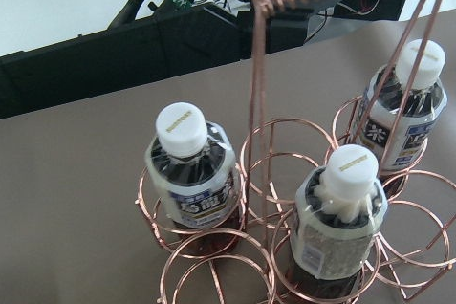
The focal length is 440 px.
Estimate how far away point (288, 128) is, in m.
0.540
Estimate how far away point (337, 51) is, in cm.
59.7
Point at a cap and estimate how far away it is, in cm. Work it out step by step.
Position in the image: (182, 131)
Opposite edges: (173, 103), (189, 155)
Span in the image = √((189 − 173)² + (155 − 103)²) = 54 px
Real span ≈ 3.4 cm
Depth = focal length × real span ÷ span in the image = 440 × 3.4 ÷ 54 = 27.7 cm
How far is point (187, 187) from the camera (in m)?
0.303
